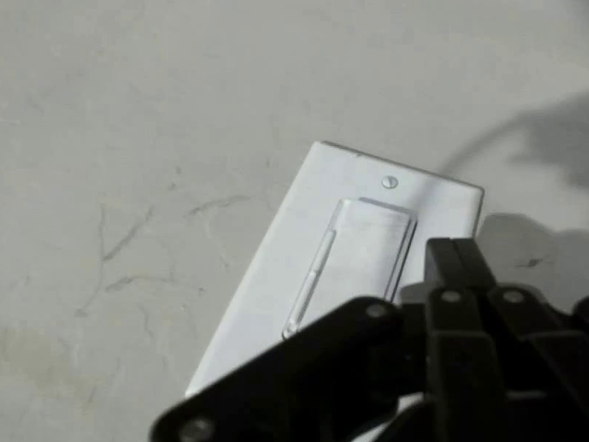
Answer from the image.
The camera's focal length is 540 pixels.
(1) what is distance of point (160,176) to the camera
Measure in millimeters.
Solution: 245 millimeters
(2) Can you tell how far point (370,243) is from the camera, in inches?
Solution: 8.5 inches
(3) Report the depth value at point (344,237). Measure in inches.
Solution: 8.6 inches
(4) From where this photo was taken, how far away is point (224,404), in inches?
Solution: 3.5 inches
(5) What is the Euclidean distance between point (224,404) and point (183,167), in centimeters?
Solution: 17.3 centimeters
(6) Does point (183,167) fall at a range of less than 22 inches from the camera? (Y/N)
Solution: Y
